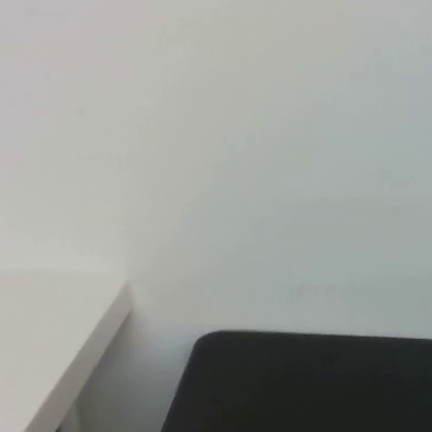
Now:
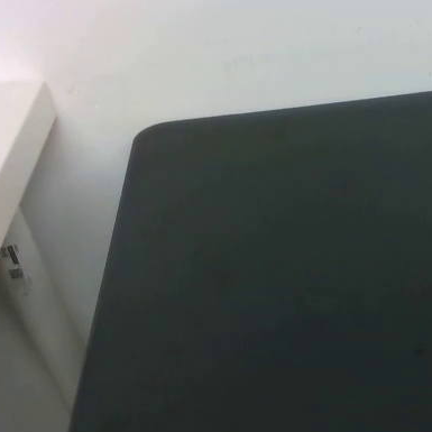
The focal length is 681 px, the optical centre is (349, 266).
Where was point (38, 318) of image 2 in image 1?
out of view
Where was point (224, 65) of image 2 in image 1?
[291, 290]
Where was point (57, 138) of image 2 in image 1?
[126, 329]
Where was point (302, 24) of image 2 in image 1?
[366, 266]
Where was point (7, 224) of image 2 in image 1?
[65, 408]
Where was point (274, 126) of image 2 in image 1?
[325, 350]
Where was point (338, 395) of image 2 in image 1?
out of view
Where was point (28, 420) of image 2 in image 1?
out of view
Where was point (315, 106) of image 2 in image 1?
[365, 337]
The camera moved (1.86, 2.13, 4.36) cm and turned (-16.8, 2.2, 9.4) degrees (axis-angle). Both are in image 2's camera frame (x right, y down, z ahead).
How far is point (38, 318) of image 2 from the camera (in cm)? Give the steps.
Match in image 1: out of view, so can't triangulate
Depth by eye ≈ 77.2 cm
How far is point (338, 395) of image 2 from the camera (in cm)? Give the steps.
Match in image 1: out of view, so can't triangulate
Depth by eye ≈ 40.9 cm
